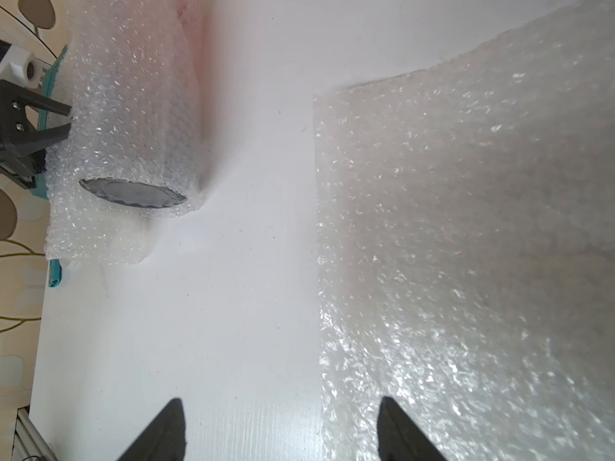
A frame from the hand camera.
* **shift to point the jaws at the bubble wrap located at [125, 81] (m; positive means left and up):** 0.126, 0.100
* **depth to the bubble wrap located at [125, 81] (m):** 0.238
